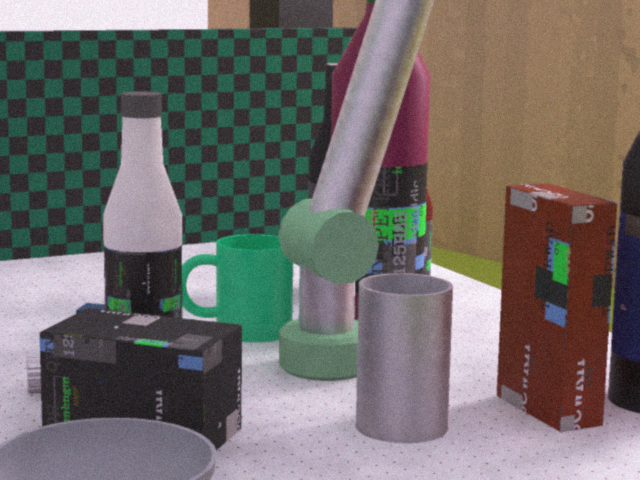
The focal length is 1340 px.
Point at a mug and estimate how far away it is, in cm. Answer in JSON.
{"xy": [247, 285], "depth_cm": 117.1}
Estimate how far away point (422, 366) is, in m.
0.933
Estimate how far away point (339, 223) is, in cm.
105.5
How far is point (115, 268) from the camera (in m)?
1.013
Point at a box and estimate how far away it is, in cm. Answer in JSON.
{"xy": [556, 304], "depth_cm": 96.2}
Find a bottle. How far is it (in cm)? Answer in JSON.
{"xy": [142, 219], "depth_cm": 100.1}
